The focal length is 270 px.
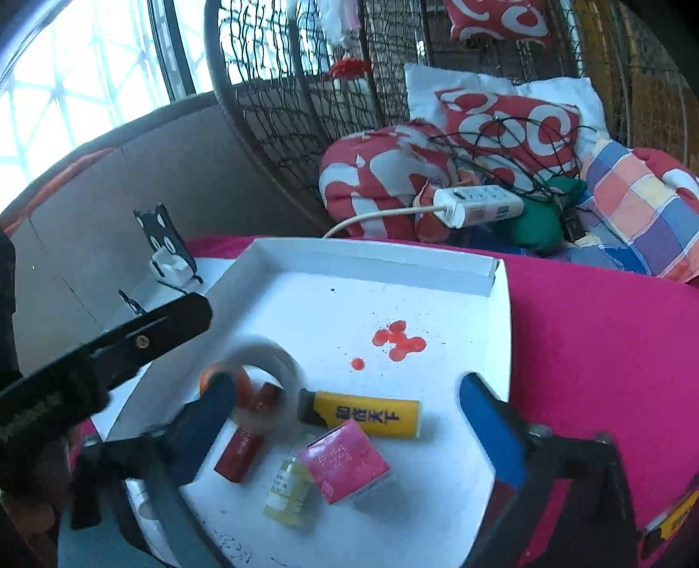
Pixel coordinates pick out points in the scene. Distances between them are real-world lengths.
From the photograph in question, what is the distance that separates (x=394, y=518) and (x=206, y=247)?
0.427 meters

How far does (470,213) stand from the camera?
10.41 inches

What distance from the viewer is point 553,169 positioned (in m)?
0.409

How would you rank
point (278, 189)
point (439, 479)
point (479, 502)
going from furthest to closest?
point (278, 189)
point (439, 479)
point (479, 502)

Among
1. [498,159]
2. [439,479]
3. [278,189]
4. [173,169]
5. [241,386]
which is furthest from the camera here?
[498,159]

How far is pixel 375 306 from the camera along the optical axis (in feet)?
0.761

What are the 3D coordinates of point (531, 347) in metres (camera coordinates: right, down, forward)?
(0.141, 0.040, 0.167)

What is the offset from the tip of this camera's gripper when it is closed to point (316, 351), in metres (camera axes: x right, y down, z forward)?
(-0.025, 0.008, 0.082)

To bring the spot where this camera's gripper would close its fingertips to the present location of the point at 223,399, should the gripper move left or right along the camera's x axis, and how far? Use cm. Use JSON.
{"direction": "left", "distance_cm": 5.0}

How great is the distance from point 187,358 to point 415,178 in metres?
0.330

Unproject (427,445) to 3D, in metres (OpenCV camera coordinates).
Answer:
(0.050, 0.091, 0.141)

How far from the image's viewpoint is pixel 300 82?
40.1 cm

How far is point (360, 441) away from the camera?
0.353 ft

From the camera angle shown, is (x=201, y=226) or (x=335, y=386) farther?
(x=201, y=226)

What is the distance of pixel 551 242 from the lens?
26.7 centimetres

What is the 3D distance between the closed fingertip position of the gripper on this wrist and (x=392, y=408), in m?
0.040

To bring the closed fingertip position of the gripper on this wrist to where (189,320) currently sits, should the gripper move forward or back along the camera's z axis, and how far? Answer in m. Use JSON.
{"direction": "back", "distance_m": 0.030}

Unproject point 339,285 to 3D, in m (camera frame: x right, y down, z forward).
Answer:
(-0.007, -0.009, 0.260)

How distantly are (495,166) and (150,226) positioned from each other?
2.115 ft

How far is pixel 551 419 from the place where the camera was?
125 mm

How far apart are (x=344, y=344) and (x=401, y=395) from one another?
0.205 ft

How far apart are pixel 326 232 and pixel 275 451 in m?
0.259

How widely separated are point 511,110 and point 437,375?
0.634m

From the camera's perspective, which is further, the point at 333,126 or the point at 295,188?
the point at 333,126

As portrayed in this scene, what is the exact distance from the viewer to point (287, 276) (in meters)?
0.289

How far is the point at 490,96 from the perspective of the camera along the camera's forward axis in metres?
0.438

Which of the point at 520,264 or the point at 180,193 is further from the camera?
the point at 180,193
